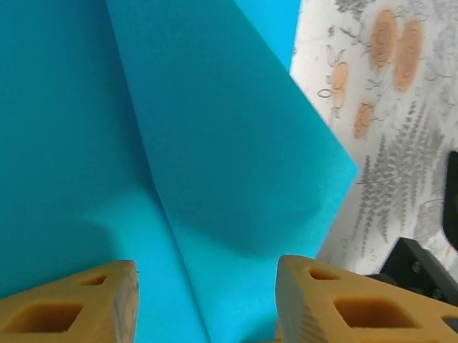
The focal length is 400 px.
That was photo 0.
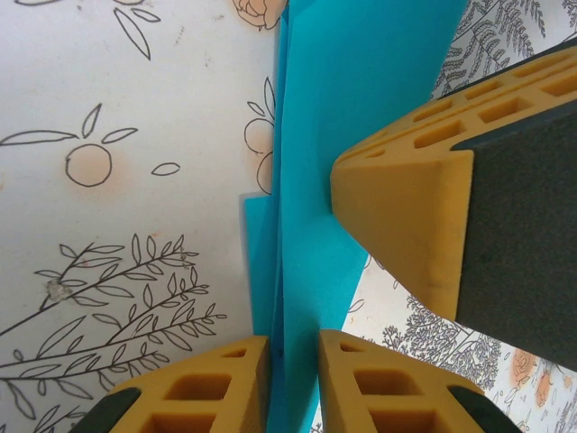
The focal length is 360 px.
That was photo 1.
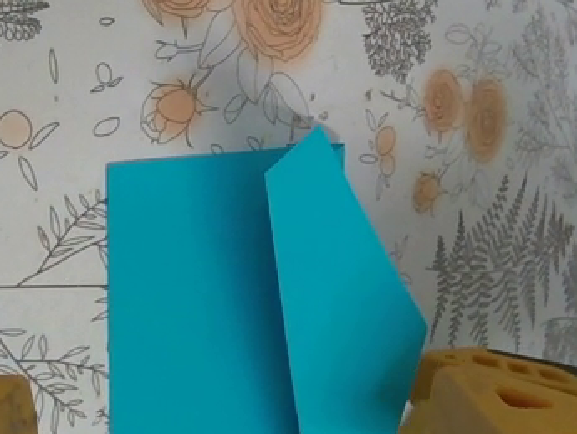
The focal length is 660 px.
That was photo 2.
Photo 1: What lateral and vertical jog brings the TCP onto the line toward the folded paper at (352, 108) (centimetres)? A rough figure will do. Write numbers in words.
right two centimetres, then up six centimetres

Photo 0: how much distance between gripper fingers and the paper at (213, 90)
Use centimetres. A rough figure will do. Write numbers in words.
four centimetres

